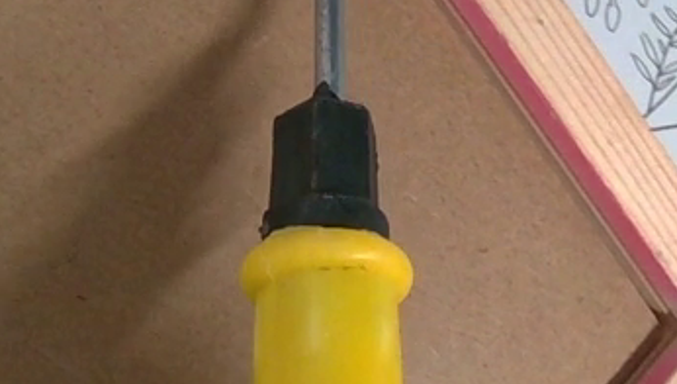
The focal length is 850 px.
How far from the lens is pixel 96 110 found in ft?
0.391

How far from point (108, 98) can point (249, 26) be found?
24 mm

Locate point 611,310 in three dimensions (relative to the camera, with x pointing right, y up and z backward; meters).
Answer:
(0.050, -0.022, -0.157)

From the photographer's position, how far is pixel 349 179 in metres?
0.095

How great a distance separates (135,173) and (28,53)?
0.87 inches

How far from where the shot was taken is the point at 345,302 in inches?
3.37

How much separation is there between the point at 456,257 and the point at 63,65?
71 millimetres

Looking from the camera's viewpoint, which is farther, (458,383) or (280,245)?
(458,383)

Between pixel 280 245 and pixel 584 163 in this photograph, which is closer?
pixel 280 245

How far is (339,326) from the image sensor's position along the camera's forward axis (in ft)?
0.278

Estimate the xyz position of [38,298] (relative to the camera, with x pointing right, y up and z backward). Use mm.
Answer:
(-42, -15, -116)

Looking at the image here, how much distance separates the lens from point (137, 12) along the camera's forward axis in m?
0.122

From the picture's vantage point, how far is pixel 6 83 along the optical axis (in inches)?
4.50

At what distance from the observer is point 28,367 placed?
116mm

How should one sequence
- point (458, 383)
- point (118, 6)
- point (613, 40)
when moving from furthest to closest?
point (613, 40)
point (458, 383)
point (118, 6)

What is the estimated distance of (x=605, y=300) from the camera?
0.515 ft

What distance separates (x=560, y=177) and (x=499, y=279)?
0.073 ft

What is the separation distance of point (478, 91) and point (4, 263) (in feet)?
0.268

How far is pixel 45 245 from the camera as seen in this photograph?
117mm

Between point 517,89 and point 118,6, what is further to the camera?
point 517,89

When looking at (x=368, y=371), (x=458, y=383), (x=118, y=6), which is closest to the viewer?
(x=368, y=371)

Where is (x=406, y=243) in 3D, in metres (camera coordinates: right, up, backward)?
(0.011, -0.008, -0.140)

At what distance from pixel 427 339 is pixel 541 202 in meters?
0.033
